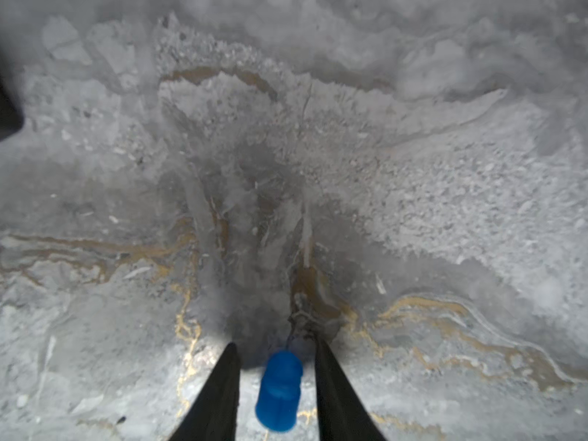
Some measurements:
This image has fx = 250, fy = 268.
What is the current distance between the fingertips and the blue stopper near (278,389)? 1.2 cm
